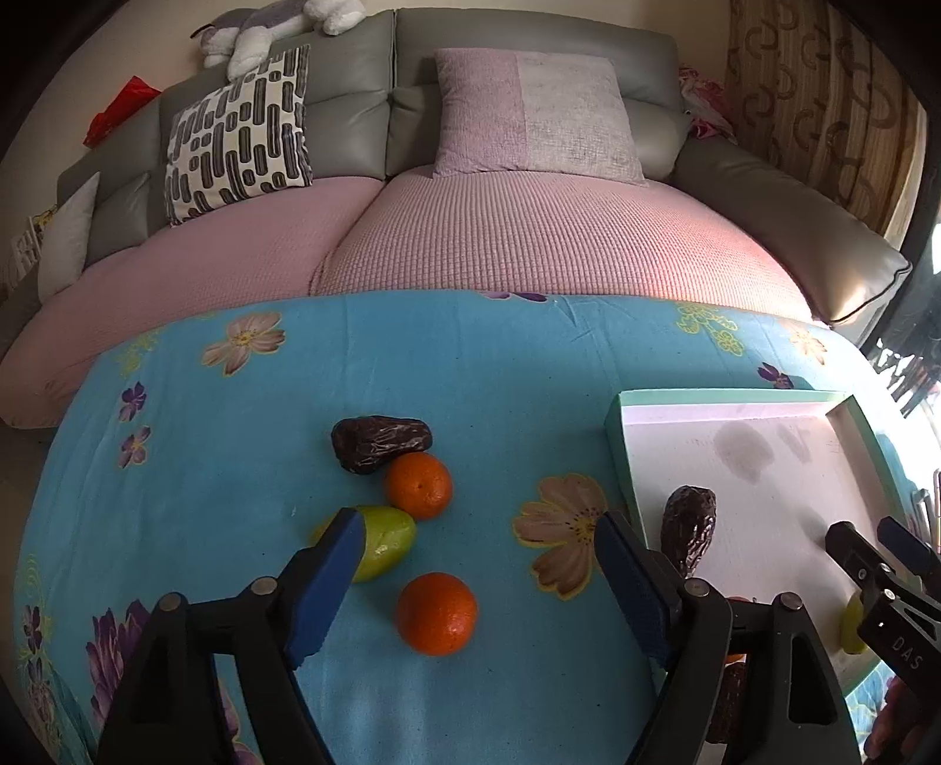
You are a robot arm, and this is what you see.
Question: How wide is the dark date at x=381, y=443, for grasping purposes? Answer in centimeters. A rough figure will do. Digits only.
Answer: 3

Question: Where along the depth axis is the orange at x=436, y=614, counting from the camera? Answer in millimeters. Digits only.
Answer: 133

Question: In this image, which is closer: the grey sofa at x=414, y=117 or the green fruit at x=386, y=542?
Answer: green fruit

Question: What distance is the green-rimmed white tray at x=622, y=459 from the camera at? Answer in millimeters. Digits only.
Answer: 188

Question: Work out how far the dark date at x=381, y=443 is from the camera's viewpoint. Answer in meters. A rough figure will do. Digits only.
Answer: 0.19

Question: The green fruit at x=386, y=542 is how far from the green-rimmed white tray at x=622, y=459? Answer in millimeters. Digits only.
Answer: 131

